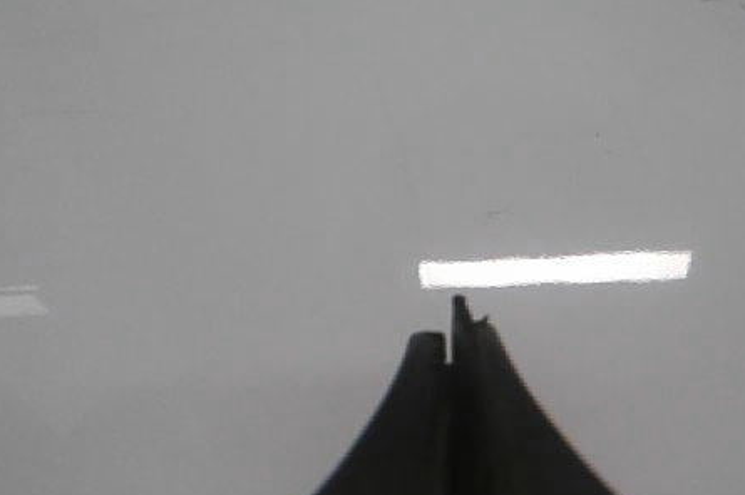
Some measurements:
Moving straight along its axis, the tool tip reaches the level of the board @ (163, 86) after 24.1 cm.
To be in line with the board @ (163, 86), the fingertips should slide 12.0 cm to the left.
